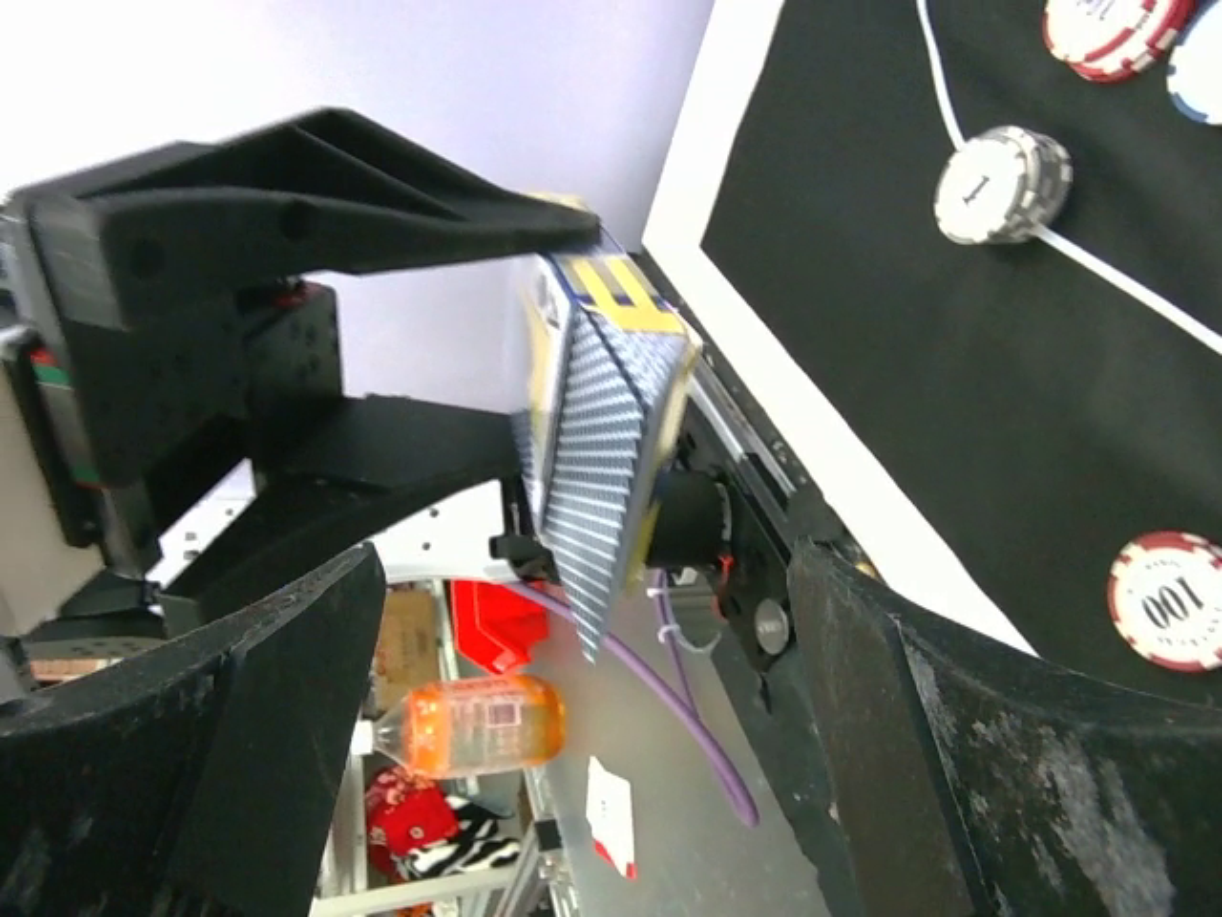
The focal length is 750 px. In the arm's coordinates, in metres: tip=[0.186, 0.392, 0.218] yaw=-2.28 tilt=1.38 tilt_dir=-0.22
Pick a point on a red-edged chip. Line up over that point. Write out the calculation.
Red-edged chip: pixel (1165, 583)
Spot straight below the gripper: (606, 561)
Error right in the image ≈ -0.010 m, ignoring height (the point only appears right of the landing spot because of the viewpoint)
Error up in the image ≈ -0.006 m
Image right, in the arm's axes = (cos(yaw), sin(yaw)) = (cos(-2.28), sin(-2.28)) = (-0.651, -0.759)
Image up, in the arm's axes = (-sin(yaw), cos(yaw)) = (0.759, -0.651)
Move = error right × image right + error up × image up = -0.010 × (-0.651, -0.759) + (-0.006) × (0.759, -0.651) = (0.002, 0.011) m
Goal = tip + move = (0.186, 0.392) + (0.002, 0.011) = (0.188, 0.403) m
Distance to move = √(0.002² + 0.011²) = 0.011 m
Lined up before the move (within 0.02 m)? 0.011 < 0.02, so yes
